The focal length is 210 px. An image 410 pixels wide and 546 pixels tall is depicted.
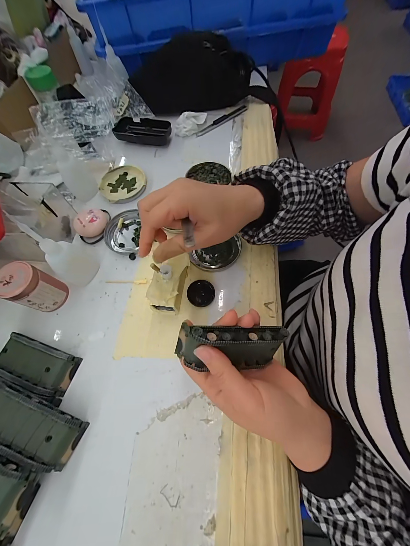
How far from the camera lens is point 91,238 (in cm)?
32.2

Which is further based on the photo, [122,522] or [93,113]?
[93,113]

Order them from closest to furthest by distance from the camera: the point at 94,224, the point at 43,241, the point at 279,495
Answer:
the point at 279,495 → the point at 43,241 → the point at 94,224

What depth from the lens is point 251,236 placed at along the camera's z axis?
0.881 feet

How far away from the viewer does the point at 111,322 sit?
27.1 cm

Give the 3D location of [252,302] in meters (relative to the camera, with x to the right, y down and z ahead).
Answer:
(0.062, 0.038, 0.270)

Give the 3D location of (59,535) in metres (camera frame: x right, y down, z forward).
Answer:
(-0.134, 0.242, 0.193)

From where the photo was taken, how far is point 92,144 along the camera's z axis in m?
0.408

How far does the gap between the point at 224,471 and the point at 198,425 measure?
0.146 ft

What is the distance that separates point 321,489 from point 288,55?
79.8 centimetres

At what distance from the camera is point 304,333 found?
0.976 feet

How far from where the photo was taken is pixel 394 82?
1.681 meters

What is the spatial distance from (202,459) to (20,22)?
2.640ft

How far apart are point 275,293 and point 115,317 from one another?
212 mm

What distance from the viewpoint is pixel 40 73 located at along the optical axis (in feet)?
1.314

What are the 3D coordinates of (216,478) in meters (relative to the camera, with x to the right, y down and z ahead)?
(0.011, 0.198, 0.201)

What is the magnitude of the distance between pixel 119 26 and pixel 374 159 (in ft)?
1.792

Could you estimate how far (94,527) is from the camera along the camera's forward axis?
0.635 feet

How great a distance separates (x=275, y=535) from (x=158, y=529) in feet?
0.340

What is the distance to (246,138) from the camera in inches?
15.30

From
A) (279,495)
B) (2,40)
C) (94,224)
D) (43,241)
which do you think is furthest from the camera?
(2,40)

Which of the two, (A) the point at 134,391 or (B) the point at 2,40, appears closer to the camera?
(A) the point at 134,391
